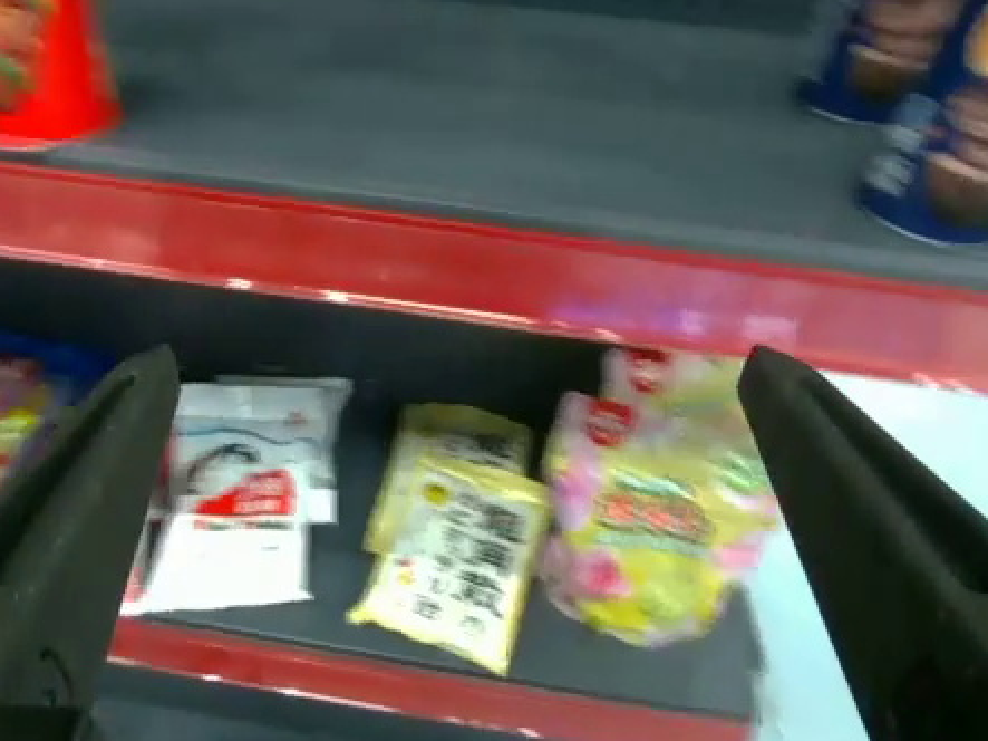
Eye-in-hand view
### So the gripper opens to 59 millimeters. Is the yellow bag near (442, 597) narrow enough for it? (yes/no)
no

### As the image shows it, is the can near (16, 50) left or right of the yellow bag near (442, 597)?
left

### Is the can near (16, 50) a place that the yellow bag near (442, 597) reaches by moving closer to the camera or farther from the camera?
closer

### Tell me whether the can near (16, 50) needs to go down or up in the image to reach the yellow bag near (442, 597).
down

